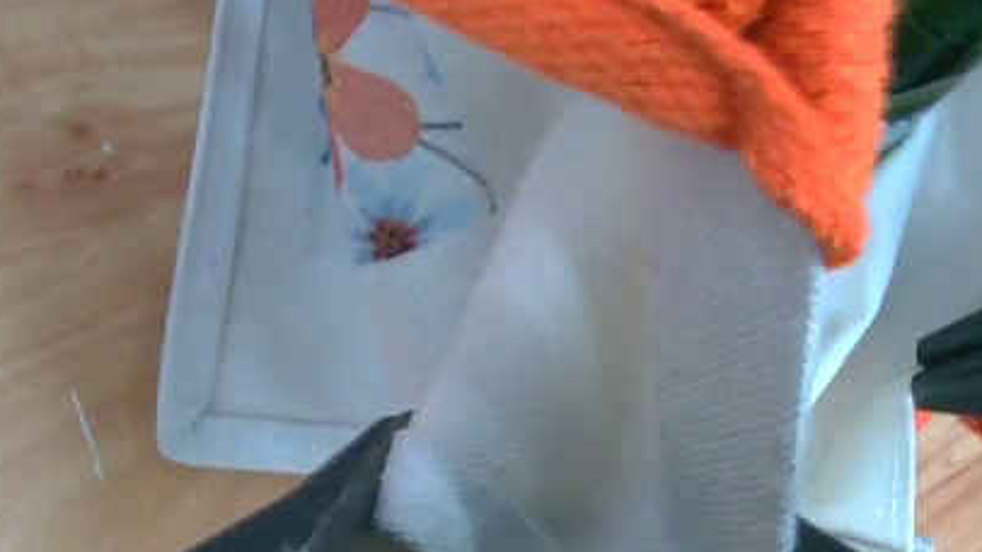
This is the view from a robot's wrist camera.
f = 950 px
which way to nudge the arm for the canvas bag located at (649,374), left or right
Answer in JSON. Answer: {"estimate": "right"}
